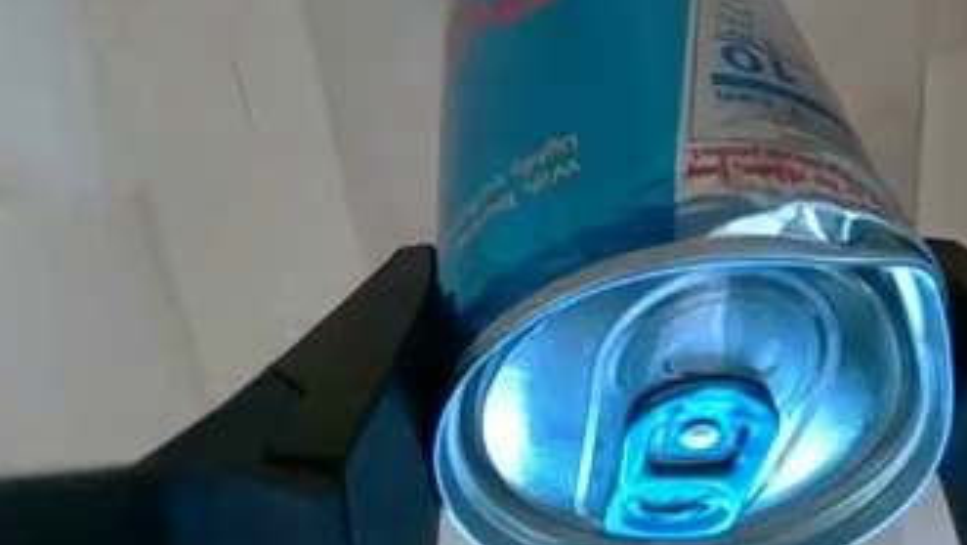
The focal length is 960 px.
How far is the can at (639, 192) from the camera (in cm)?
9.8
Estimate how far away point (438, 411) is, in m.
0.09
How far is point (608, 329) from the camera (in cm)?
8.5
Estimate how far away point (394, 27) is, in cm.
21.1
